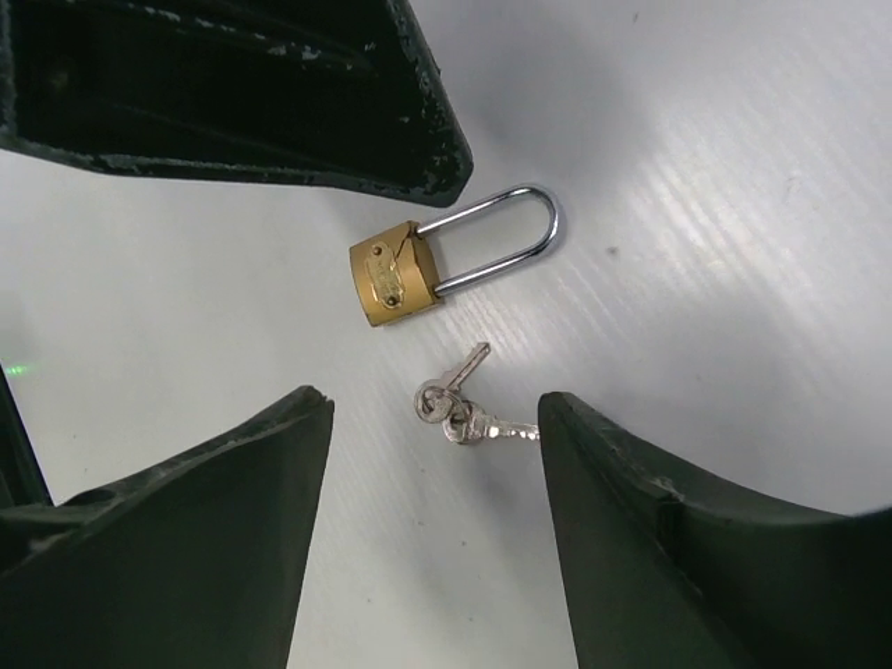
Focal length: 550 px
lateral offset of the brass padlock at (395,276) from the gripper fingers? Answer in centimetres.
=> 1.4 centimetres left
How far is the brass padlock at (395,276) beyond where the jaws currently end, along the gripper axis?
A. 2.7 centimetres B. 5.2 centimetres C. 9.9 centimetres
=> B. 5.2 centimetres
